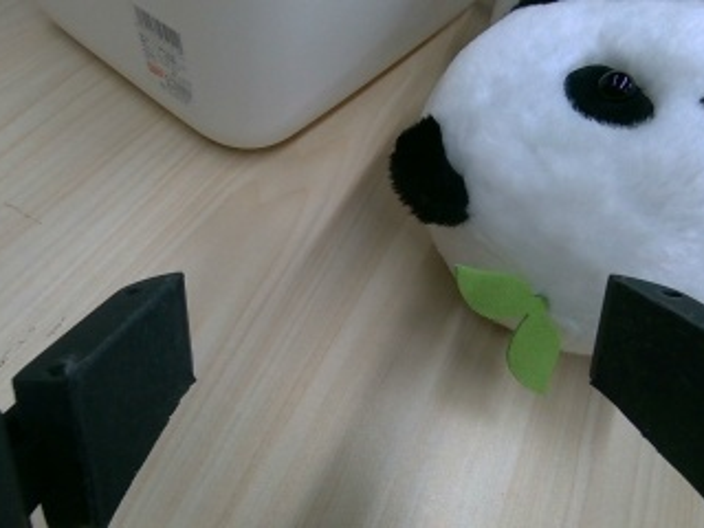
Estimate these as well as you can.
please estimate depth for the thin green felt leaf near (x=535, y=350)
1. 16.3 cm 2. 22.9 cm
1
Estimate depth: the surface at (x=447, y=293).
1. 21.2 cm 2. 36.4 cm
1
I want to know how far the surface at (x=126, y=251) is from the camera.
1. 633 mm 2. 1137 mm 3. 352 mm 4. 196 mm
4
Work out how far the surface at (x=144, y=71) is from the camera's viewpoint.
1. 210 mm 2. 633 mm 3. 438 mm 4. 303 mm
1
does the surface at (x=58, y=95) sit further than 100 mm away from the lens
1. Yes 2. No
1
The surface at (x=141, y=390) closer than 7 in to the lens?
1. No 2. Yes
2
